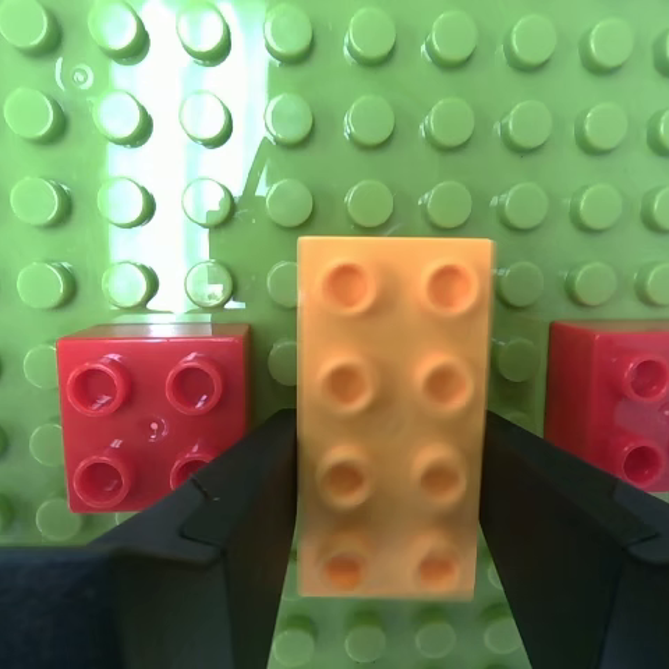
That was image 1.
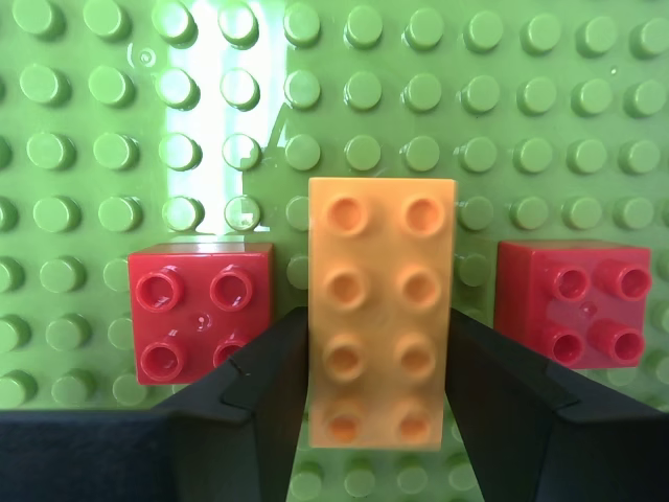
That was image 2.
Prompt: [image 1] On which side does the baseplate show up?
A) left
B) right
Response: B

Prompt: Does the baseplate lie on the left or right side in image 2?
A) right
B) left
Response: A

